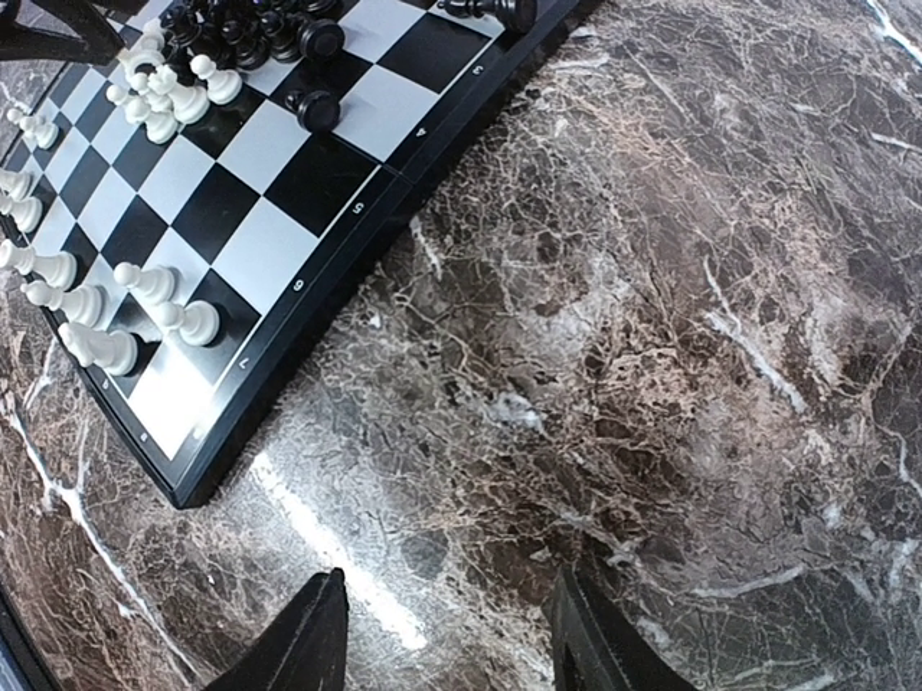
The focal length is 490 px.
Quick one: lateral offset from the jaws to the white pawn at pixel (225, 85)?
left by 9.1 centimeters
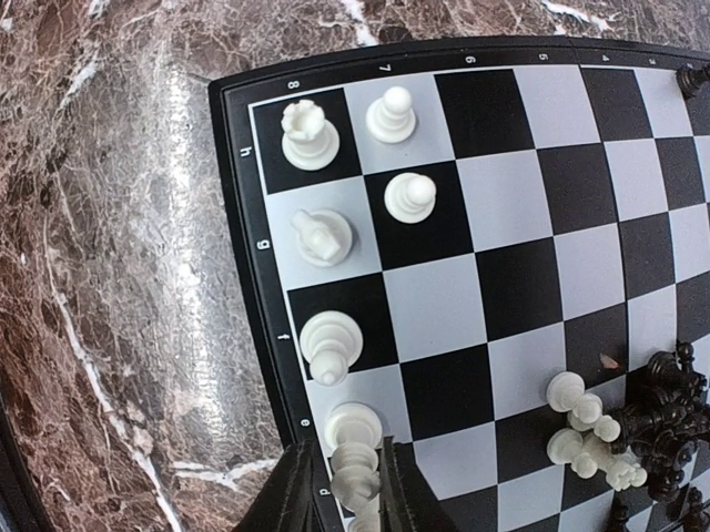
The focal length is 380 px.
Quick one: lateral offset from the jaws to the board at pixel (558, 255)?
right by 7.6 centimeters
